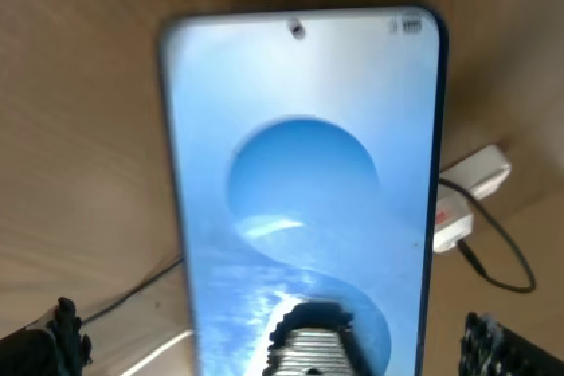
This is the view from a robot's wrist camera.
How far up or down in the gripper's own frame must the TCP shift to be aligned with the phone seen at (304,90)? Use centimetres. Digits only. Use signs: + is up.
4.4
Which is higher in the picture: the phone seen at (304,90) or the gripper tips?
the phone seen at (304,90)
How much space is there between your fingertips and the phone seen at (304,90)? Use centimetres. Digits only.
6.4
